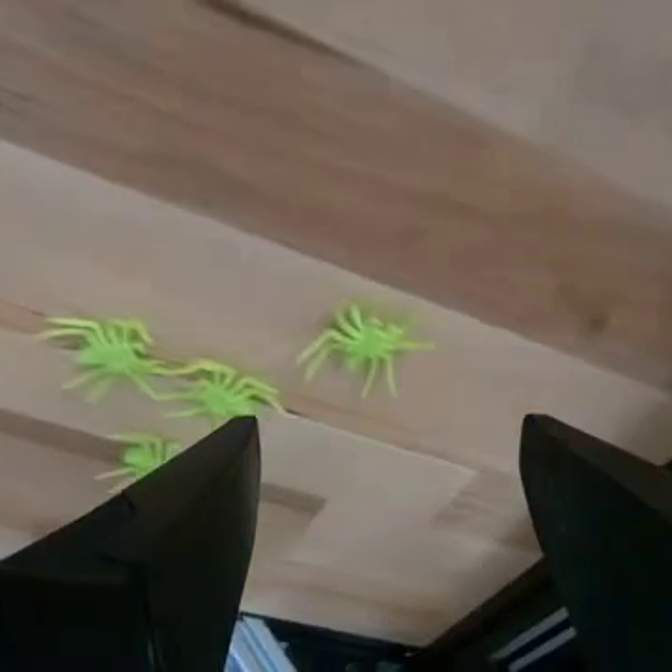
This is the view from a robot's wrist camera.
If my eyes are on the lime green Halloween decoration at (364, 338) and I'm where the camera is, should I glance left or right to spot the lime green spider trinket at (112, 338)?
left
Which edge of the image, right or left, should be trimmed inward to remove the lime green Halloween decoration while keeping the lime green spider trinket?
right
